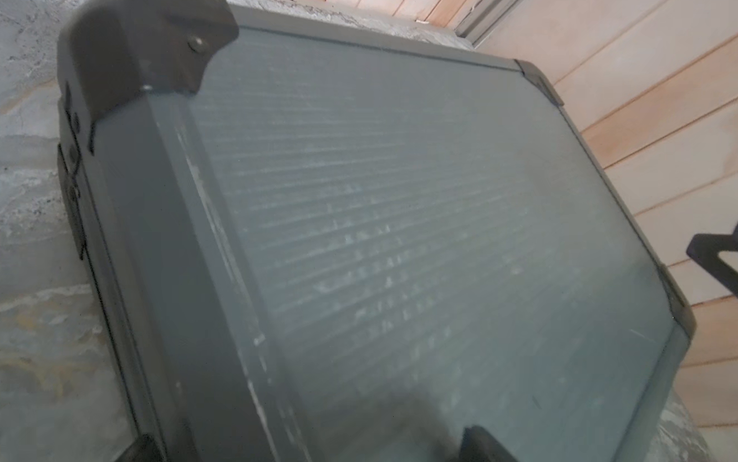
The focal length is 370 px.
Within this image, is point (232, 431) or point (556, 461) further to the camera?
point (556, 461)

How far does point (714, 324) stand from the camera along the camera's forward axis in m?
0.52

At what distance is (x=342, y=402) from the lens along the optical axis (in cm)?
8.3

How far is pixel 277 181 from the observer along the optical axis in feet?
0.32

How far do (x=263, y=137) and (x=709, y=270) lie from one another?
12.24 inches

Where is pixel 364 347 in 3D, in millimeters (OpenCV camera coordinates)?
(-2, 27, 94)

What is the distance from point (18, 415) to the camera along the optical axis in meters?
0.11

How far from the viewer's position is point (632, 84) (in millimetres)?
512

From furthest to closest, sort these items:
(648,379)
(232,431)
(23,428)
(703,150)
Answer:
(703,150) → (648,379) → (23,428) → (232,431)

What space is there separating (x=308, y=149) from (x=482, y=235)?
81 millimetres

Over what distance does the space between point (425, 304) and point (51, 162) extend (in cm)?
17.4

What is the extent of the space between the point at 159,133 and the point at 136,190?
0.01 m

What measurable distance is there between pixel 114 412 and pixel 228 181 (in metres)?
0.11

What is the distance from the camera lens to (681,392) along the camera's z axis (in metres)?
0.55

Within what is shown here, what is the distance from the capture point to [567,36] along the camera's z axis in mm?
536

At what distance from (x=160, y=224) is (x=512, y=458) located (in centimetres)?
9.0

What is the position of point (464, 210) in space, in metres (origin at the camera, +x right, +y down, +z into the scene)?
(0.036, -0.008, 0.156)

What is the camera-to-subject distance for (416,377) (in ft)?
0.33

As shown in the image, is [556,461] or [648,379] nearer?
[556,461]

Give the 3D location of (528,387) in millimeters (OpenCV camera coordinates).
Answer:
(52, 49, 134)

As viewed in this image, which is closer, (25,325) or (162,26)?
(162,26)

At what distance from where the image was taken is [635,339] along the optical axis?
0.21 m

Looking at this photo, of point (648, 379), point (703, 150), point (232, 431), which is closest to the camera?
point (232, 431)
